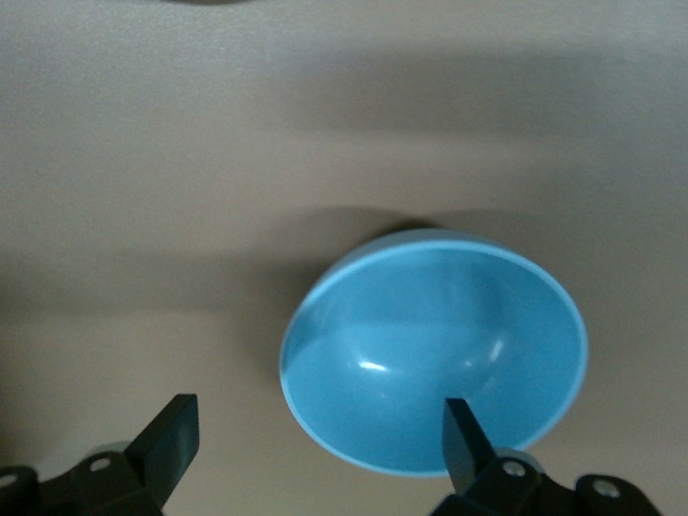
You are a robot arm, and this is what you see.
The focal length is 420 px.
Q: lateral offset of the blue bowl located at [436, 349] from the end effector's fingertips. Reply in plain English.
With respect to the gripper tips, the lateral displacement of the blue bowl is 6.2 cm to the right.
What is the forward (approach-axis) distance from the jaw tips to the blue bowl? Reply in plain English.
The forward distance from the fingertips along the tool axis to the blue bowl is 7.6 cm.
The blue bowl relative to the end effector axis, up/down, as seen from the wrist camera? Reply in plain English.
In gripper coordinates, the vertical delta from the gripper's pointing axis to the blue bowl is 0.5 cm up.
